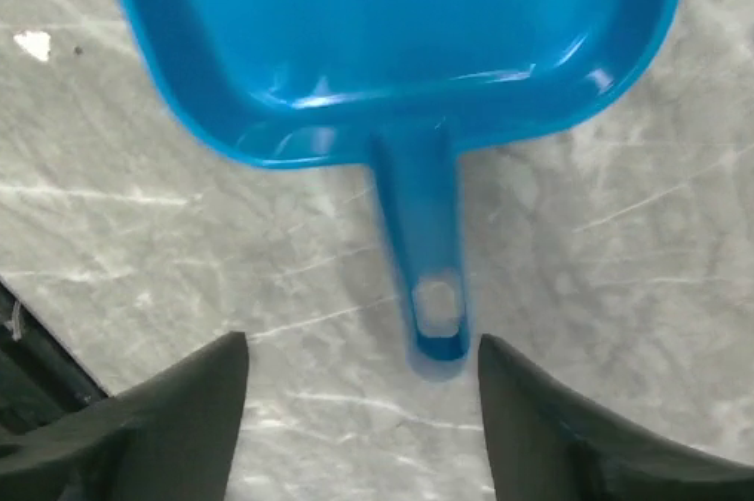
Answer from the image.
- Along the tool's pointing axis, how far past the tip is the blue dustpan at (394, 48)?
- 5.9 cm
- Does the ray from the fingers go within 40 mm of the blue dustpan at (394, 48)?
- No
